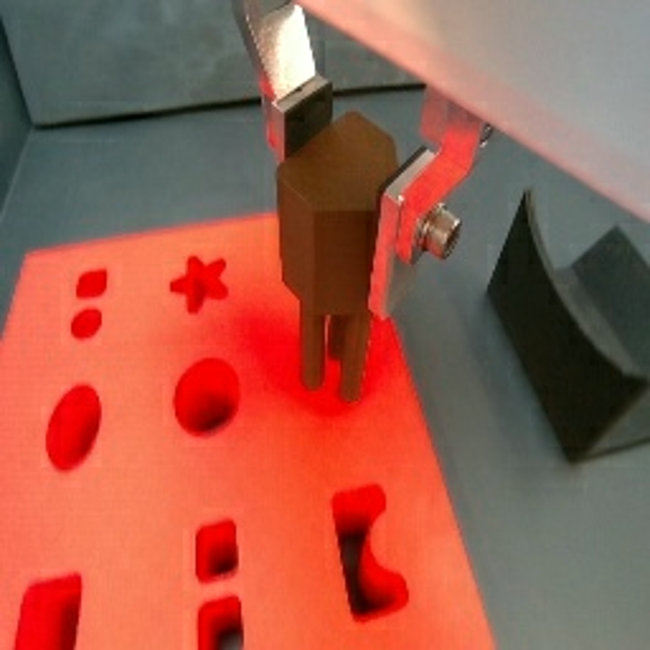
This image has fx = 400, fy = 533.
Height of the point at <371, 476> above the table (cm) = 5.0
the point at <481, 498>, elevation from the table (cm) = 0.0
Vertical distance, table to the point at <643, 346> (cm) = 1.5
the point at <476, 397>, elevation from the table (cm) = 0.0
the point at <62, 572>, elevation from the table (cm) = 5.0
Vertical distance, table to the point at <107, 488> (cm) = 5.0
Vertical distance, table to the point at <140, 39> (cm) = 4.8
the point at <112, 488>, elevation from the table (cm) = 5.0
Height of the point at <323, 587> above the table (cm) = 5.0
